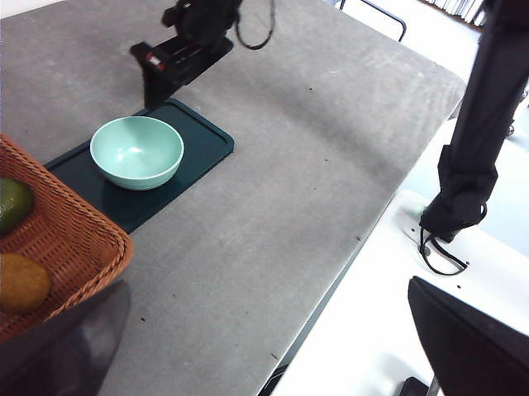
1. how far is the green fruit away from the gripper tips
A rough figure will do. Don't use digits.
four hundred thirty-five millimetres
